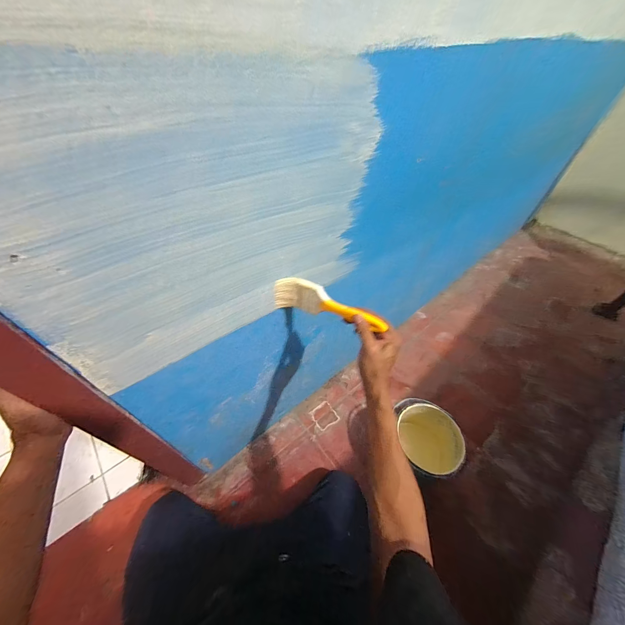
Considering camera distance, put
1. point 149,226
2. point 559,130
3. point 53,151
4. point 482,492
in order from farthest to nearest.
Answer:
point 559,130, point 482,492, point 149,226, point 53,151

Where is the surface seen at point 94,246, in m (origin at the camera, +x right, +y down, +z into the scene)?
(-0.211, -0.064, 0.255)

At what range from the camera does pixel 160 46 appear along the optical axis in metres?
0.20

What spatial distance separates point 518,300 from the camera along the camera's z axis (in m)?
1.25

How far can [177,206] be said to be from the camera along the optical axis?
28.3 cm

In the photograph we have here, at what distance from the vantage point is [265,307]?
1.580 ft

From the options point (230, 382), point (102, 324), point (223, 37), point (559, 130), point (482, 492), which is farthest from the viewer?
point (559, 130)

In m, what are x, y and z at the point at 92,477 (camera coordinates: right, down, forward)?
(-0.642, 0.481, 0.767)

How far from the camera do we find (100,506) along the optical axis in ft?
2.36

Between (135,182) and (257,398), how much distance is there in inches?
21.52

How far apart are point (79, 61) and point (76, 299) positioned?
0.20 m

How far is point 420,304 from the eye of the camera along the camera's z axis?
1189 mm

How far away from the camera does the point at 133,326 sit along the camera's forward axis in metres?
0.33

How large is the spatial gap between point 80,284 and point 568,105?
4.627ft

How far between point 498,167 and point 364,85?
29.52 inches

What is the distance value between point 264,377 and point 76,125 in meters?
0.53

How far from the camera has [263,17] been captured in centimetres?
23.3

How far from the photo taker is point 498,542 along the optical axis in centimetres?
71.9

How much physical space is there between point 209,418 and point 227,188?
47.7 centimetres

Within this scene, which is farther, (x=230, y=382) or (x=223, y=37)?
(x=230, y=382)

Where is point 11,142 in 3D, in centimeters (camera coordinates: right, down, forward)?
(-21.2, -11.9, 18.5)

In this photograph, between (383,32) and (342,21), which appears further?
(383,32)
